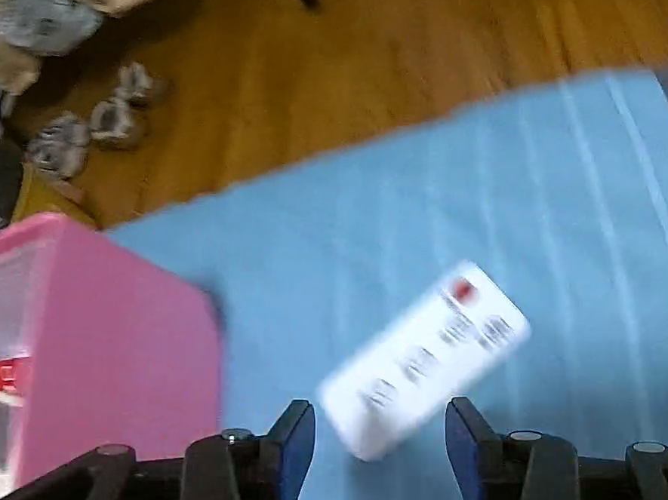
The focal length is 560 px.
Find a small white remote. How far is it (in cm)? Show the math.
Location: (427, 359)
Edges: (338, 434), (503, 292)
Size in the image = √((503 − 338)² + (434 − 292)²) = 218 px
Physical size ≈ 8.8 cm
Distance = focal length × physical size ÷ size in the image = 560 × 8.8 ÷ 218 = 22.6 cm
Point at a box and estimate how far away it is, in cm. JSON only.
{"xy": [60, 359], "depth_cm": 17.5}
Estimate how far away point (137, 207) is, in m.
1.054
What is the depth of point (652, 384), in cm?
17.8
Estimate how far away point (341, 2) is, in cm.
104.6
